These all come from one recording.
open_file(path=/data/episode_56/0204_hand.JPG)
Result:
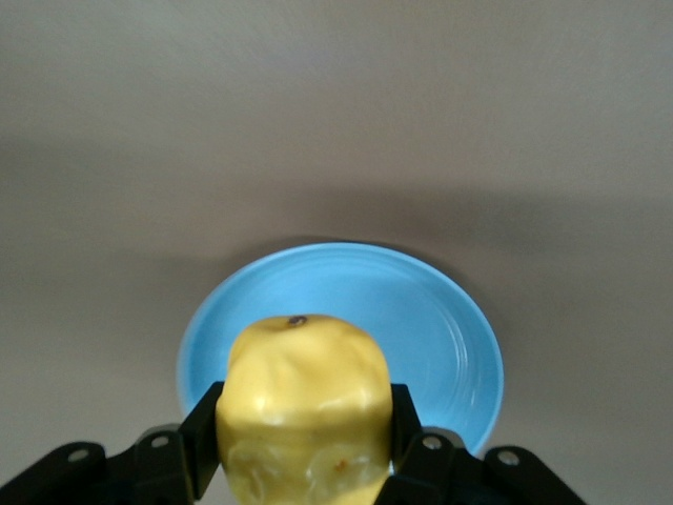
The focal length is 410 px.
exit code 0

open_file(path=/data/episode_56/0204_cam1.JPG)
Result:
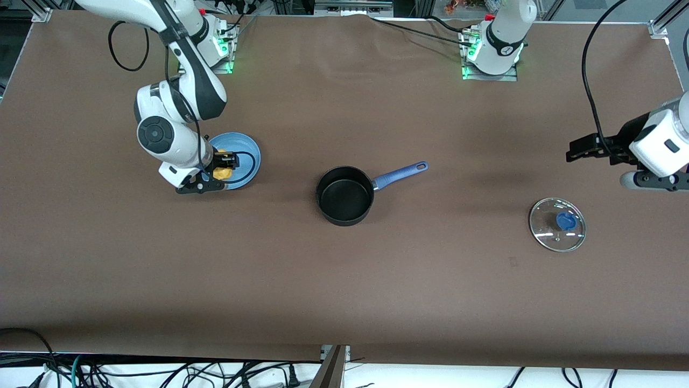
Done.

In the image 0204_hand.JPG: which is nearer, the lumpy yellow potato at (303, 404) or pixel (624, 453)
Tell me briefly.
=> Looks like the lumpy yellow potato at (303, 404).
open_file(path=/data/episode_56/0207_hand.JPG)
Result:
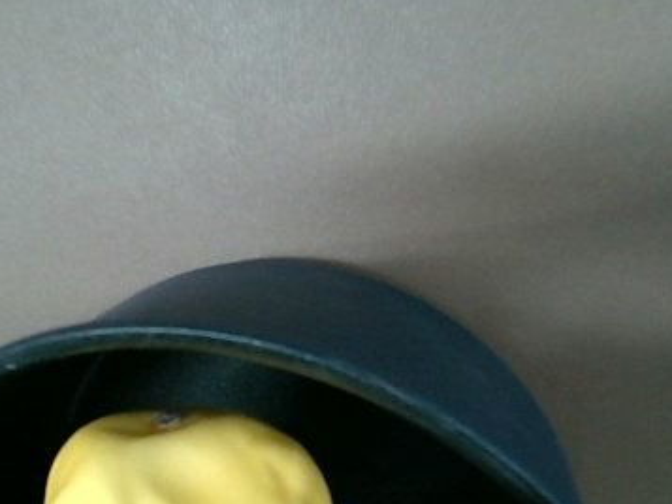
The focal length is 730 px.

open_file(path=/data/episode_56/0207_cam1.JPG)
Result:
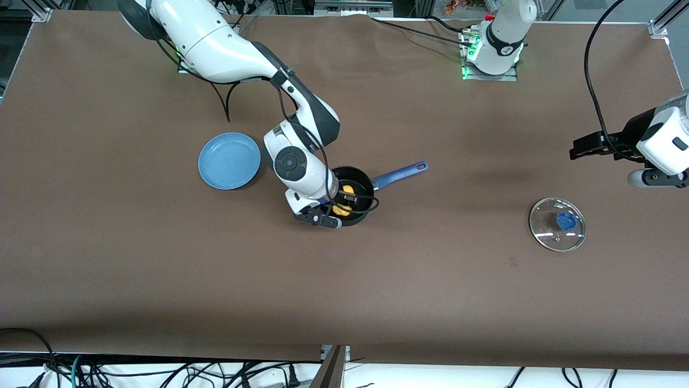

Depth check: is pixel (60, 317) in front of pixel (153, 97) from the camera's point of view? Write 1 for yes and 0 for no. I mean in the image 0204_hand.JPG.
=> 0
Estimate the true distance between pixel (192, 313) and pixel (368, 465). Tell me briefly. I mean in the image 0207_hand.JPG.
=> roughly 8.4cm
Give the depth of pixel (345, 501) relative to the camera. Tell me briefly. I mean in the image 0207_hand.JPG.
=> Maybe 19.6cm.
